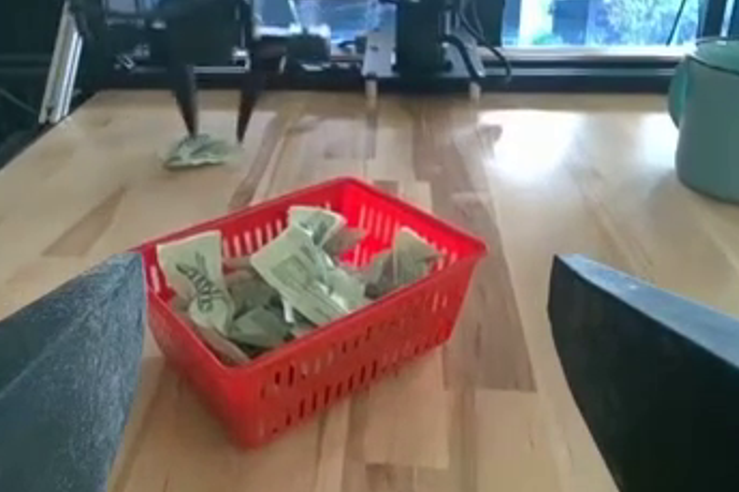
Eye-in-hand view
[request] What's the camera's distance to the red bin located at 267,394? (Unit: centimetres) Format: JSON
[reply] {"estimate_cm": 29.4}
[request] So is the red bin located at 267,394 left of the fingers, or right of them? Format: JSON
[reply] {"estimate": "left"}
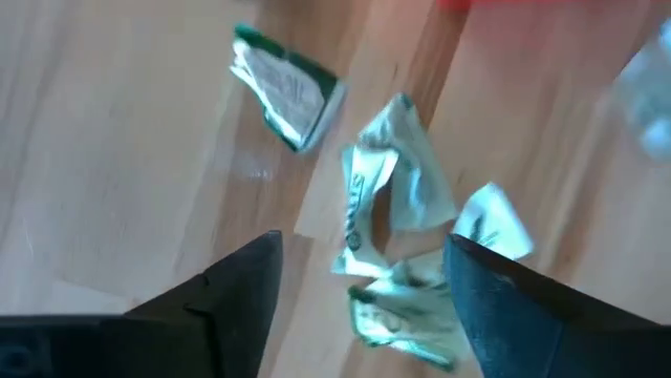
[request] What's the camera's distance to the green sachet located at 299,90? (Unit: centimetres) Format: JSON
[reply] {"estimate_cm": 13.9}
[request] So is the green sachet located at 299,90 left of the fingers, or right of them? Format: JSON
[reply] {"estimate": "left"}
